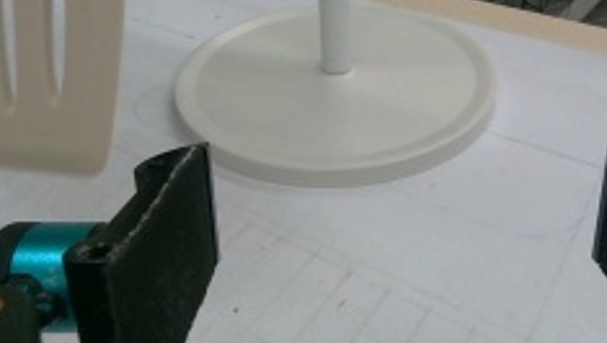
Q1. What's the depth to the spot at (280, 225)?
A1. 27.8cm

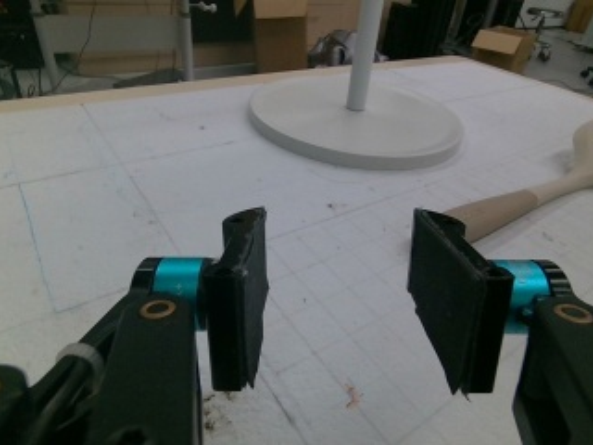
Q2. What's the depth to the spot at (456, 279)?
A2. 8.0cm

